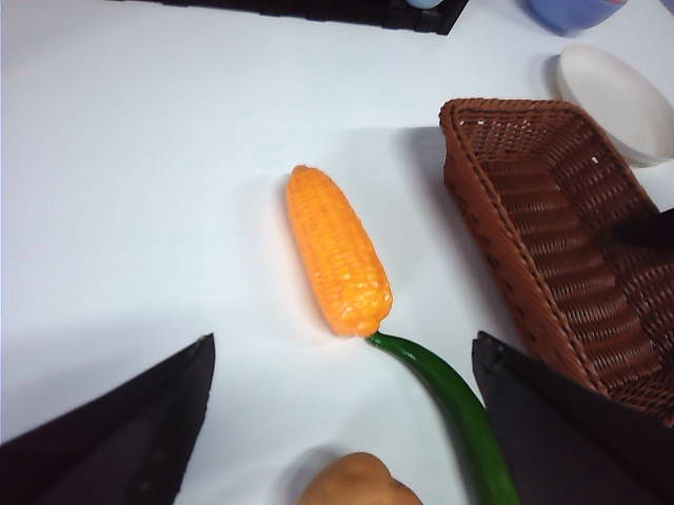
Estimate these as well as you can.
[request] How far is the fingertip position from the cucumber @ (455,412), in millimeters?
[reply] ~204 mm
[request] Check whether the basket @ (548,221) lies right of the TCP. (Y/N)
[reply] Y
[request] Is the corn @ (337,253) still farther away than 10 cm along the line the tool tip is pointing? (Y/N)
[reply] Y
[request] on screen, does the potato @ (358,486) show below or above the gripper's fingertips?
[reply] below
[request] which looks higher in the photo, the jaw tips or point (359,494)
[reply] the jaw tips
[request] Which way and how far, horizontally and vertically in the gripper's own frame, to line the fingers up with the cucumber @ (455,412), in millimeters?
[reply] 71 mm to the right, 132 mm down
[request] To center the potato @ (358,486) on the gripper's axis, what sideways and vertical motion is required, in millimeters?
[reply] 7 mm to the right, 114 mm down
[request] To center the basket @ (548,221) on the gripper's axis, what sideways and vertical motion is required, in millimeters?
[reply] 187 mm to the right, 56 mm down
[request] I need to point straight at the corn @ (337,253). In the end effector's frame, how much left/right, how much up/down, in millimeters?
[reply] 5 mm to the left, 36 mm down
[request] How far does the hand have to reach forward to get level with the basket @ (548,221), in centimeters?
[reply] ~31.0 cm
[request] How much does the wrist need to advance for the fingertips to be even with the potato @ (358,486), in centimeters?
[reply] ~6.2 cm
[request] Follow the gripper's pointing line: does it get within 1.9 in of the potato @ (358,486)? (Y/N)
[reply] N
